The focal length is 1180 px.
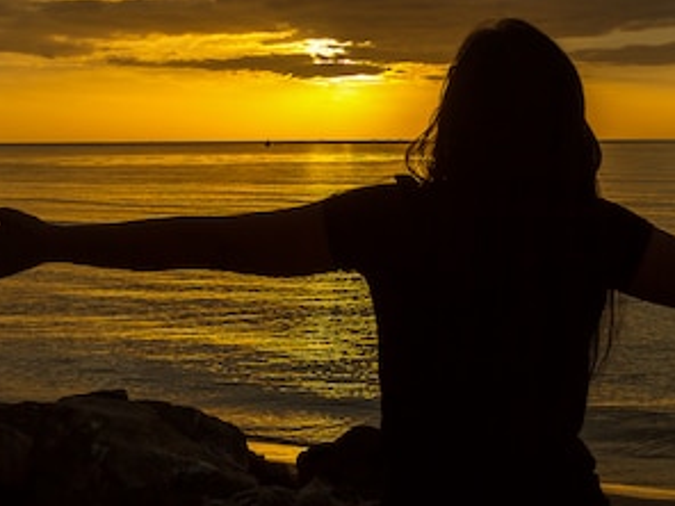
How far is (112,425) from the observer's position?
33.9ft

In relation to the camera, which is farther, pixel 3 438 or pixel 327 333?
pixel 327 333

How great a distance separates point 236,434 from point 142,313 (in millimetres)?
17349

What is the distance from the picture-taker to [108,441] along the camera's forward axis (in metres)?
10.0

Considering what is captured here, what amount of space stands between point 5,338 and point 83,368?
164 inches

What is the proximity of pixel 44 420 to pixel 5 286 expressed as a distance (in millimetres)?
26141

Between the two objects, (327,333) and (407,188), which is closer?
(407,188)

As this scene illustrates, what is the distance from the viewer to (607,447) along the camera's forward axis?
642 inches

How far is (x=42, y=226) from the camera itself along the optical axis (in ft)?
8.43

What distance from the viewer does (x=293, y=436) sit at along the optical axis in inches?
682

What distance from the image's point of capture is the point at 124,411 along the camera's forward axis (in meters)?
10.8

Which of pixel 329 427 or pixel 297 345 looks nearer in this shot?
pixel 329 427

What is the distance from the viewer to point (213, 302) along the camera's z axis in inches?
1247

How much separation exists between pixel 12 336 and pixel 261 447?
11.9 meters

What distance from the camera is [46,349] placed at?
24785 millimetres

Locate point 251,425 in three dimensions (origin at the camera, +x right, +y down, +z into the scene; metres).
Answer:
(-1.27, 2.60, 18.12)

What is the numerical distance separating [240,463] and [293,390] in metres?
8.13

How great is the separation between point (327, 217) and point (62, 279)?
35.4 metres

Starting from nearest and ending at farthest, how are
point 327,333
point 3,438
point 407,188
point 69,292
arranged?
1. point 407,188
2. point 3,438
3. point 327,333
4. point 69,292

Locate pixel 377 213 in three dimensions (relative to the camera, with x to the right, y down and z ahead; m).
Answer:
(0.08, -0.08, 2.22)

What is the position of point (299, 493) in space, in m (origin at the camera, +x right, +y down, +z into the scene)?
(-0.32, 2.09, 10.39)

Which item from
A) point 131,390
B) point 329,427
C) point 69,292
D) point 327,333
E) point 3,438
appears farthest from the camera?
point 69,292

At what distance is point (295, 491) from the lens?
10.8 m
